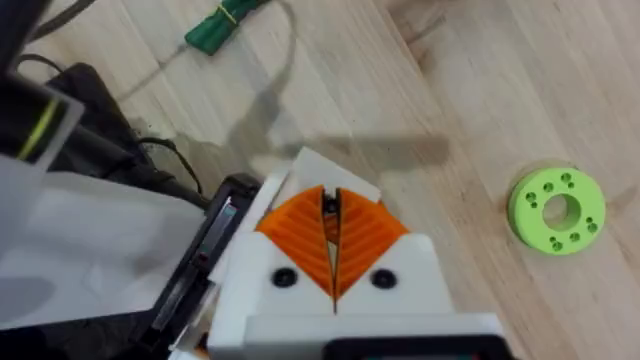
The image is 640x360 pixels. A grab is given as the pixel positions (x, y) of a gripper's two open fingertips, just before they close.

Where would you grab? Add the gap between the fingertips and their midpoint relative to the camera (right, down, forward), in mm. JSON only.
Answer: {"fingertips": [[533, 258], [549, 212]], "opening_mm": 51, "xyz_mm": [224, 63, 378]}

